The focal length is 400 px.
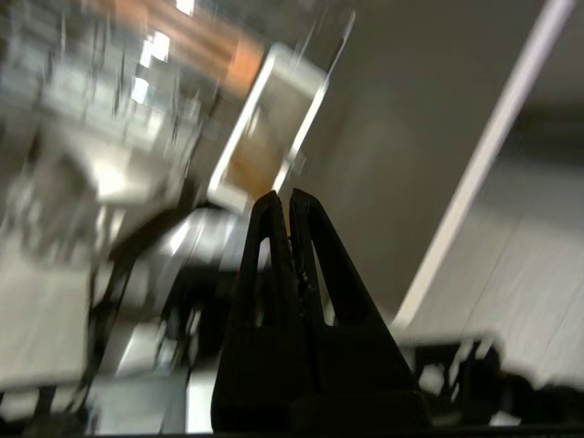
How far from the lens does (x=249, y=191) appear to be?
44.8 cm

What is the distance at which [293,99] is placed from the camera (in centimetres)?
44.6

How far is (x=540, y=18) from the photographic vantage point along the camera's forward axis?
309mm

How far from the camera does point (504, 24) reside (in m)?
0.328

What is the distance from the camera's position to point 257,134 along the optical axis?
1.447ft

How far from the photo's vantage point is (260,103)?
432 mm

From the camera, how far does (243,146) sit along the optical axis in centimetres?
43.9

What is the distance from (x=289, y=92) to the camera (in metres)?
0.443

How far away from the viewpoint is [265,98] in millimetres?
434
